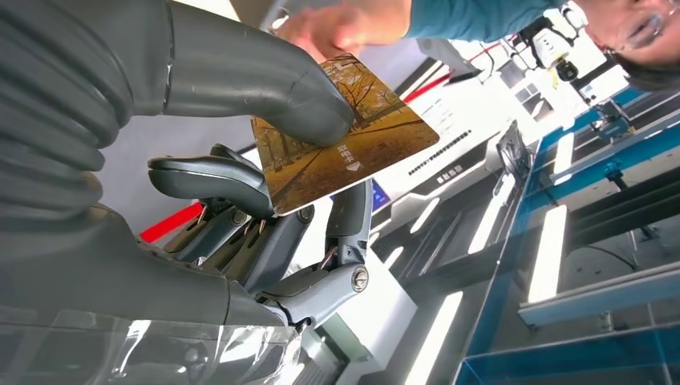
[request] Given 1 m, is the spot at (653,296) nearer the camera than that?
[reply] nope
[request] distance from camera to the spot at (611,298)? A rough figure will do.
[reply] 1.9 m
[request] What distance is the spot at (566,309) from the camera at? A rough figure will do.
[reply] 2.0 m
[request] Depth estimate for the spot at (661,207), please. A rough figure will do.
[reply] 2.3 m
